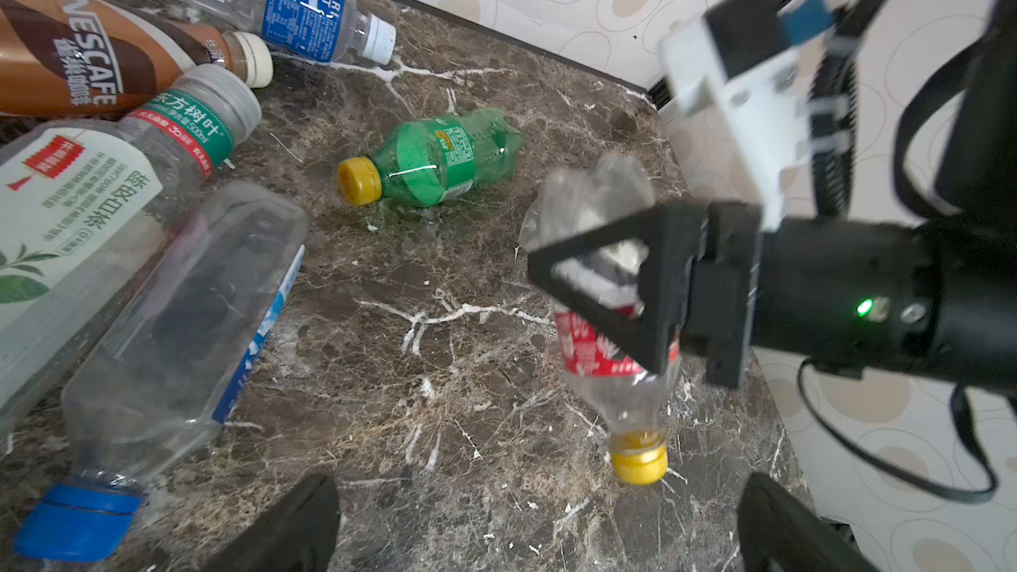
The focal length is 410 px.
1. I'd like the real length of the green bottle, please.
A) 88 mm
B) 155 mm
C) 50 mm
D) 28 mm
B
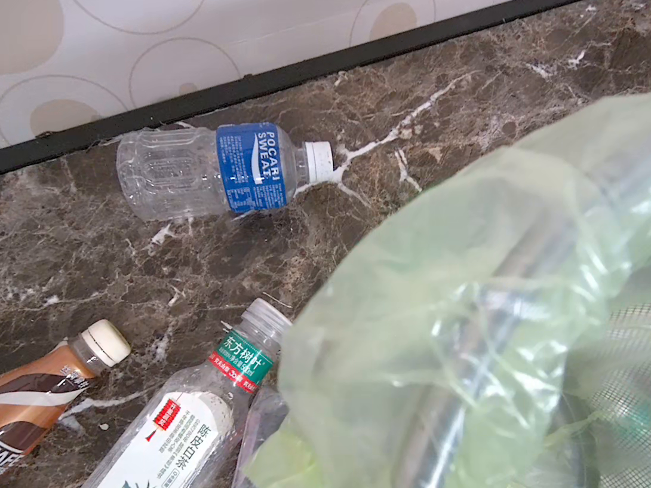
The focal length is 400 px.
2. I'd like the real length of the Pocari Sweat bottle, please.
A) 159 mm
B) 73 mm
A
